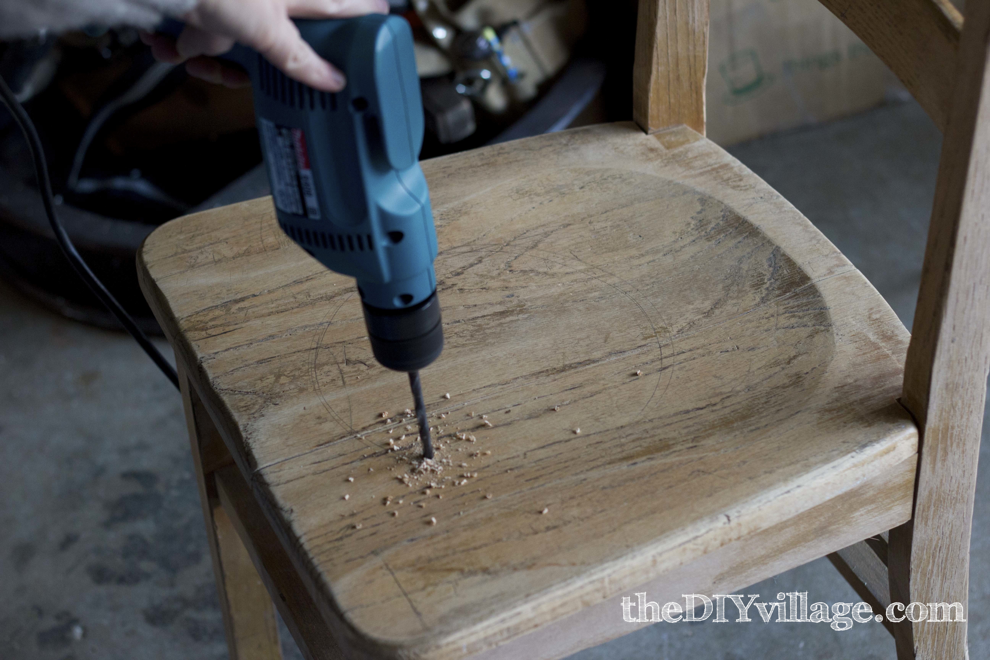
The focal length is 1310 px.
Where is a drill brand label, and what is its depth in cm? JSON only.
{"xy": [289, 169], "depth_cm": 82.6}
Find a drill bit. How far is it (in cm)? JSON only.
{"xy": [421, 413], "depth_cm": 90.9}
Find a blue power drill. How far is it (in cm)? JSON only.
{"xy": [359, 183], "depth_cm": 80.9}
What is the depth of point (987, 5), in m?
0.764
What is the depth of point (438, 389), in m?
0.980
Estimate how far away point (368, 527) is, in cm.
86.7
